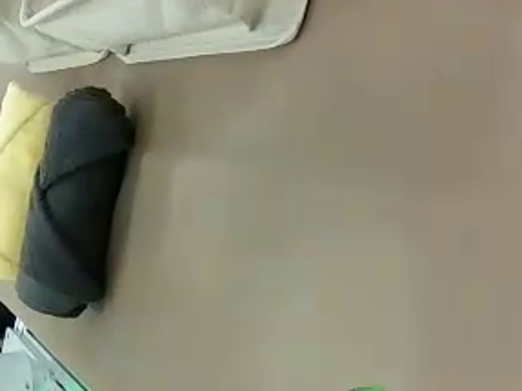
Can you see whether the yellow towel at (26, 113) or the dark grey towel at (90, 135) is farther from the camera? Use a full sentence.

Comparing how far the yellow towel at (26, 113) and the dark grey towel at (90, 135) are from the camera, the farther is the yellow towel.

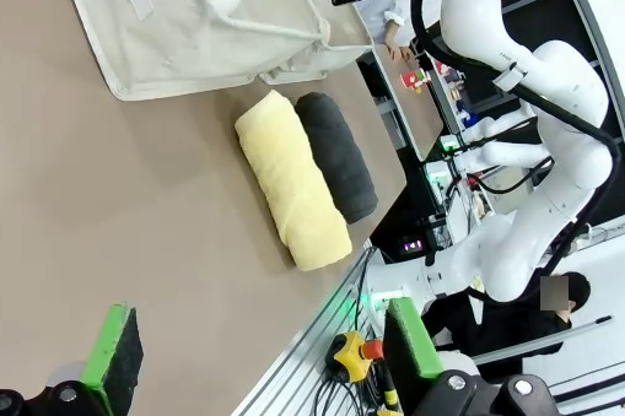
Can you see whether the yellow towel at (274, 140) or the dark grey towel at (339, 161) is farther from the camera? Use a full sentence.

Comparing how far the yellow towel at (274, 140) and the dark grey towel at (339, 161) are from the camera, the farther is the dark grey towel.

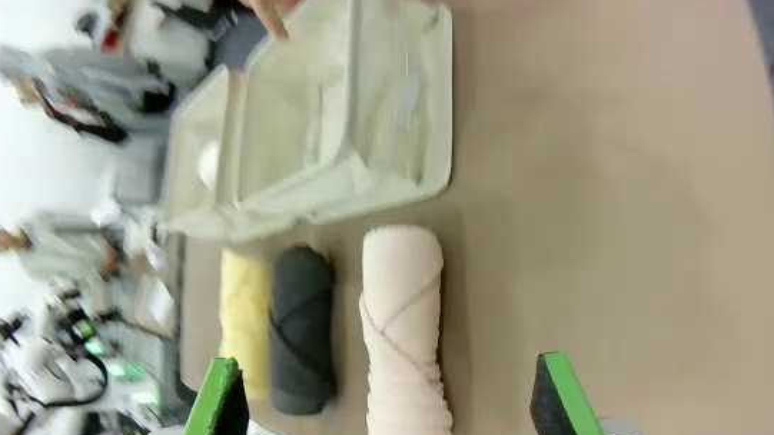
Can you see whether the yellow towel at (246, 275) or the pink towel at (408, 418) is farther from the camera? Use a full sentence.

Comparing how far the yellow towel at (246, 275) and the pink towel at (408, 418) are from the camera, the farther is the yellow towel.

